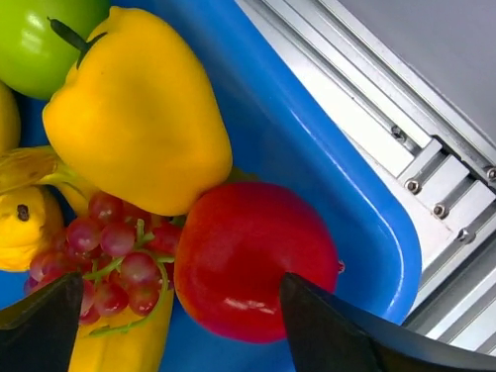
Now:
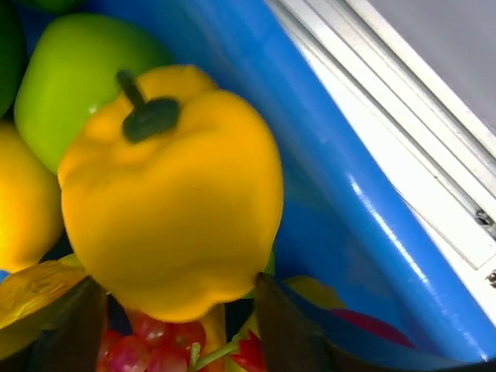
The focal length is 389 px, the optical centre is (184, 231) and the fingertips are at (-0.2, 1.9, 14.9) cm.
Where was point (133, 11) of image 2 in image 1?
out of view
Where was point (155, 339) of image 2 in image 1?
[106, 217]
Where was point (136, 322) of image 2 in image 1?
[90, 203]
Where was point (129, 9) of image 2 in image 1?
out of view
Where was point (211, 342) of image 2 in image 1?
[155, 222]
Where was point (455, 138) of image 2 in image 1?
[371, 67]
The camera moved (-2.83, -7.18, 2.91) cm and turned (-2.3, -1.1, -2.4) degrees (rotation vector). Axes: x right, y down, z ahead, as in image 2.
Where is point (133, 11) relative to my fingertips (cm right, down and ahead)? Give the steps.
Same point in image 1: out of view, so can't triangulate
Estimated depth ≈ 17.1 cm
Right of the camera = (x - centre x) · depth / focal length = (133 - 184) · 17.1 / 389 = -2.2 cm
Down from the camera = (y - centre y) · depth / focal length = (11 - 231) · 17.1 / 389 = -9.7 cm
From the fingertips = (right, down, depth) - fingertips = (-2.2, -9.7, 17.1) - (-0.2, 1.9, 14.9) = (-2.0, -11.6, 2.2) cm
Is that point where the fingertips would close? no
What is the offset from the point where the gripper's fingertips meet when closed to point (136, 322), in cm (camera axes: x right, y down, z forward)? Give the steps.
Same point in image 1: (90, 203)
Lens distortion: small
Corrected for the turn = (90, 203) rotated by (2.3, 1.1, 2.4) degrees = (99, 184)
Parallax in y = 184 - 322 = -138 px
Pixels from centre = 184 - 231 = -47 px
Depth = (focal length · move down - pixels from centre · move ahead) / parallax = (389 · (-7.18) - (-47) · 2.91) / (-138) = (-2793.02 - (-136.77)) / (-138) = -2656.25 / (-138) = 19.2 cm
Right of the camera = (x - centre x) · depth / focal length = (136 - 184) · 19.2 / 389 = -2.4 cm
Down from the camera = (y - centre y) · depth / focal length = (322 - 231) · 19.2 / 389 = 4.5 cm
From the fingertips = (right, down, depth) - fingertips = (-2.4, 4.5, 19.2) - (-0.2, 1.9, 14.9) = (-2.2, 2.6, 4.3) cm
Is that point where the fingertips would close? no
